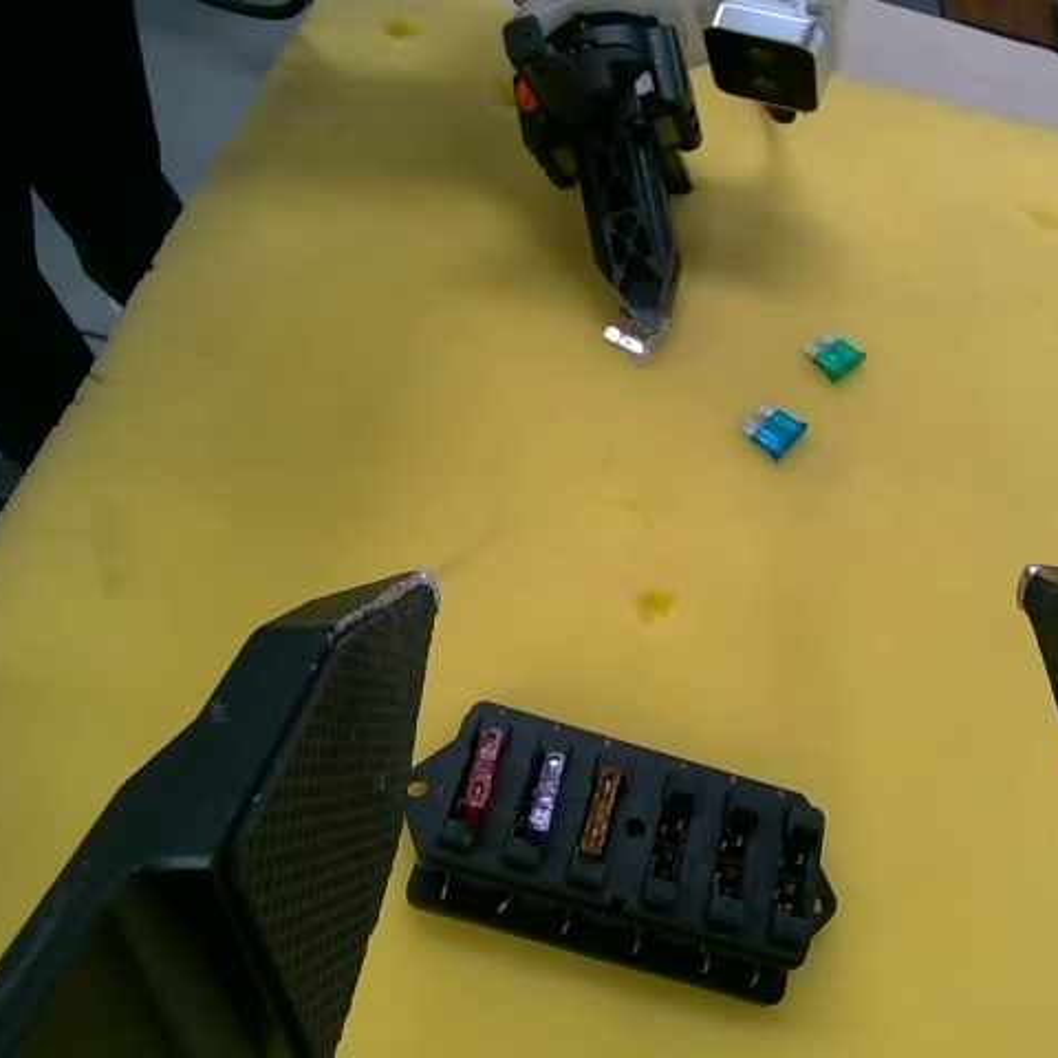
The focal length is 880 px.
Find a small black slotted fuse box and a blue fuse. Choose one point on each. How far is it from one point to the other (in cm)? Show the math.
Small black slotted fuse box: at (598, 847), depth ~ 18.8 cm
Blue fuse: at (774, 430), depth ~ 29.4 cm
Gap in the image plane ~ 11.4 cm
Depth gap = 29.4 - 18.8 = 10.6 cm
Distance = sqrt(gap in the image plane**2 + depth gap**2) = sqrt(11.4**2 + 10.6**2) = 15.6 cm
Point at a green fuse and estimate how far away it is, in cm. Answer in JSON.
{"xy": [834, 353], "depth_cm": 31.9}
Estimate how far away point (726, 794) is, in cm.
20.4
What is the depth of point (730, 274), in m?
0.34
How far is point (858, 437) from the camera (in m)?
0.31
